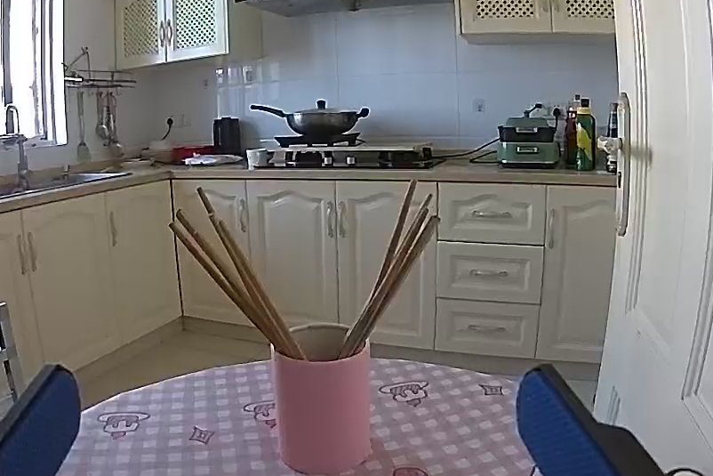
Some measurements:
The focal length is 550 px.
- camera-to-tall pink cylindrical holder at pixel x=321, y=395 distance: 403 mm
- the tall pink cylindrical holder at pixel x=321, y=395 aperture needed: 76 mm
